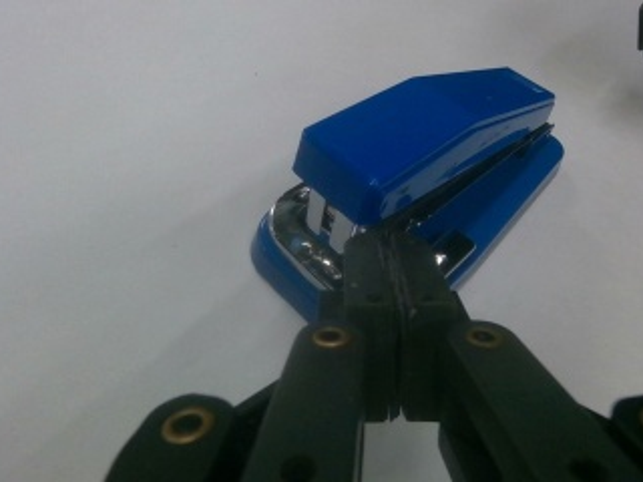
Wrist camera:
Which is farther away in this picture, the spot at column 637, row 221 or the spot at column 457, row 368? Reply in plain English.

The spot at column 637, row 221, I'd say.

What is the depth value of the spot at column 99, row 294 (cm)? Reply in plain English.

Somewhere near 12.6 centimetres.

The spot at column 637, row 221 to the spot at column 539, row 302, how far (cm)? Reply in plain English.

Looks like 7.0 centimetres.

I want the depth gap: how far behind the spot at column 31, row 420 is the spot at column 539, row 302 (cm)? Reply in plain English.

Depth difference is 3.8 centimetres.

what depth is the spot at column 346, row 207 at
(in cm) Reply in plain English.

8.4 centimetres from the camera.

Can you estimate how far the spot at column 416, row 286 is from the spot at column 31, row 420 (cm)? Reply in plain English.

Straight line: 9.5 centimetres.

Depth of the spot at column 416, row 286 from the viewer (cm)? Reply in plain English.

8.0 centimetres, roughly.

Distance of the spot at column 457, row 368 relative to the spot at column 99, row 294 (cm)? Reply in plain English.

Just about 10.4 centimetres.

